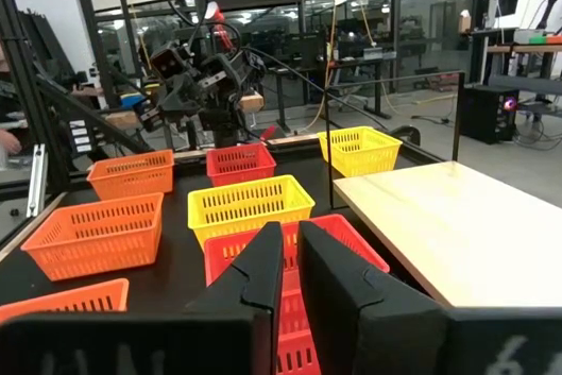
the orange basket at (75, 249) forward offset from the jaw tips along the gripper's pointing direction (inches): 9.8
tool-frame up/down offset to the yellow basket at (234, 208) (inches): down by 6.0
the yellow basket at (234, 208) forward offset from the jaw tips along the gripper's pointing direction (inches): 14.2
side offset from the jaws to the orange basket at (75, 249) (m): left by 0.231
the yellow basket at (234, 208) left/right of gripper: left
